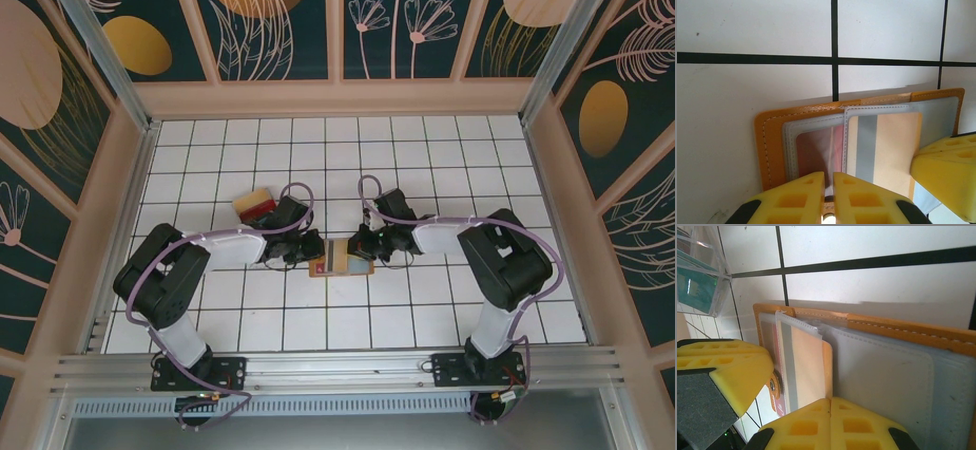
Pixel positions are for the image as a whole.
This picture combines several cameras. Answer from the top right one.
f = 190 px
Report the tan card at (887, 144)'s offset above or below the gripper's aim line in the end effector's frame. up: 0.7 cm
Determine the left-right offset of the red card at (817, 149) from the fingertips. left: 0.5 cm
how far forward must the claw go to be level with the tan card at (887, 144) 2.1 cm
The tan card at (887, 144) is on the left or the right of the end effector? right
how far away is the red card at (817, 149) from the camera in this shot 9.0 cm
